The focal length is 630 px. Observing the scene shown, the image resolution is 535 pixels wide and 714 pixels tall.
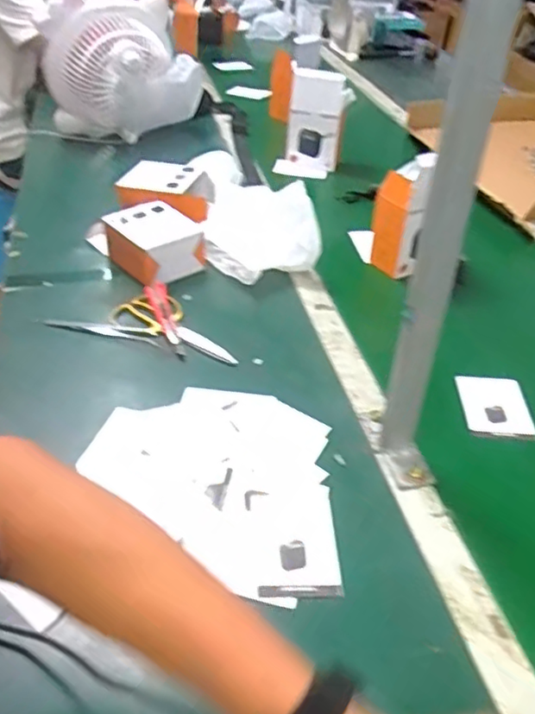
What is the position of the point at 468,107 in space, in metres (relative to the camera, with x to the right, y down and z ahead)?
(0.138, -0.172, 0.433)

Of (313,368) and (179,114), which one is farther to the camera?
(179,114)

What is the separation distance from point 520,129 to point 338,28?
2.256ft

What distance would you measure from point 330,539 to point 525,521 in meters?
0.19

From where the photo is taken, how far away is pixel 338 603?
0.50 m

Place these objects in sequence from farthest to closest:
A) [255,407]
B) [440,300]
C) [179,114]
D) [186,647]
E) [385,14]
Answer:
[385,14] > [179,114] > [255,407] > [440,300] > [186,647]

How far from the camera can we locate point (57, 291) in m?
0.83

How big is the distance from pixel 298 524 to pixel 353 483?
7.5 cm

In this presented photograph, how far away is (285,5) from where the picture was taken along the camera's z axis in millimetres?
2051

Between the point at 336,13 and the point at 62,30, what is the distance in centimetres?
94.8

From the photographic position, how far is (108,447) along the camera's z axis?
60.6cm

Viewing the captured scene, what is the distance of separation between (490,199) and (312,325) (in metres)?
0.45

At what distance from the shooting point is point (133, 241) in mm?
804

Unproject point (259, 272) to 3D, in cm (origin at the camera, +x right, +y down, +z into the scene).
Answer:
(-1.1, -11.4, 85.3)

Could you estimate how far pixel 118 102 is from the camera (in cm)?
112.8

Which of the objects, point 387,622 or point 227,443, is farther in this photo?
point 227,443

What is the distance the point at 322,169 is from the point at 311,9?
3.115ft

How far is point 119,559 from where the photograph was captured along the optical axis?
0.32 meters

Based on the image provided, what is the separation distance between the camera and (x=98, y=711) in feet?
1.51

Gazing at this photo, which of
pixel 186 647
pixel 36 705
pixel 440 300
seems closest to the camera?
pixel 186 647

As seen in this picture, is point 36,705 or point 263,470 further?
point 263,470

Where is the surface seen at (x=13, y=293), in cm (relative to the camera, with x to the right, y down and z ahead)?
(-32.3, -8.0, 80.6)

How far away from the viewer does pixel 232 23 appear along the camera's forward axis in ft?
6.28
